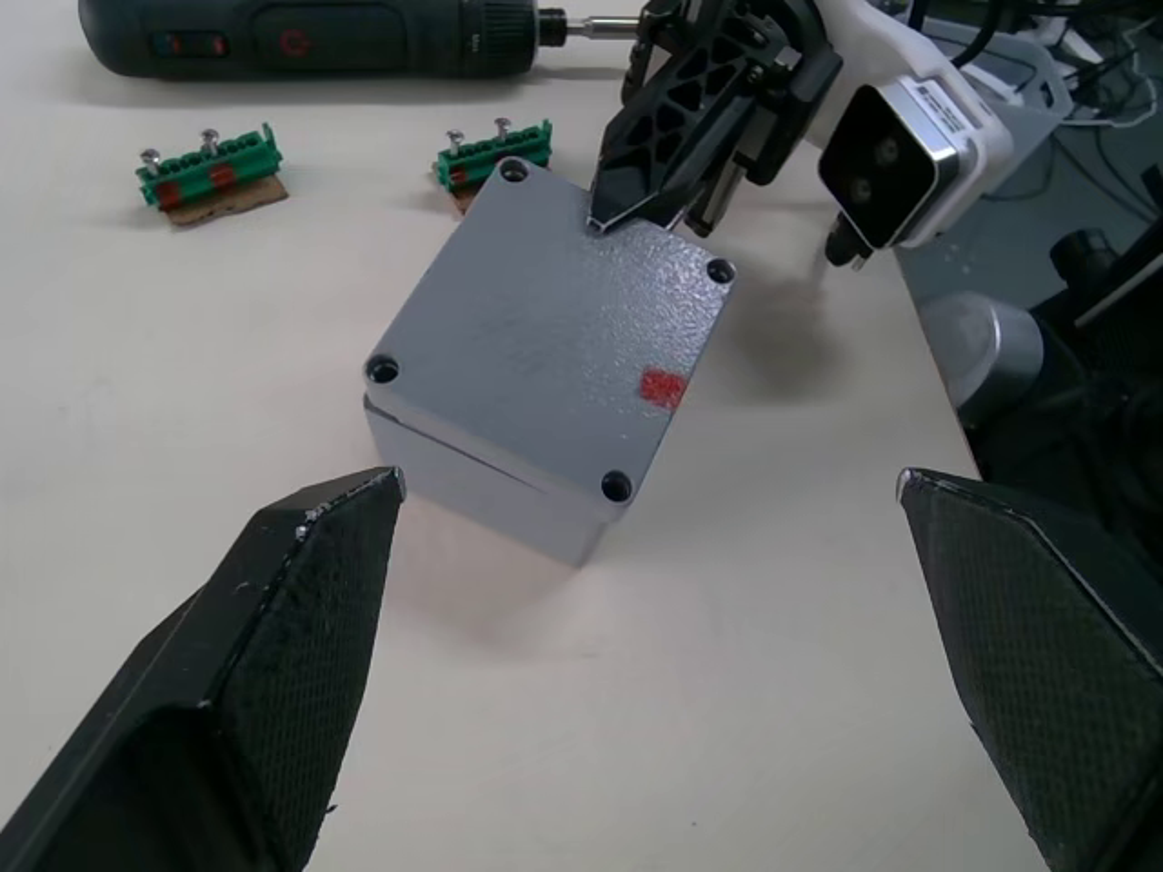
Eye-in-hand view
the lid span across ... 6.8cm
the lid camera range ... 17.5cm
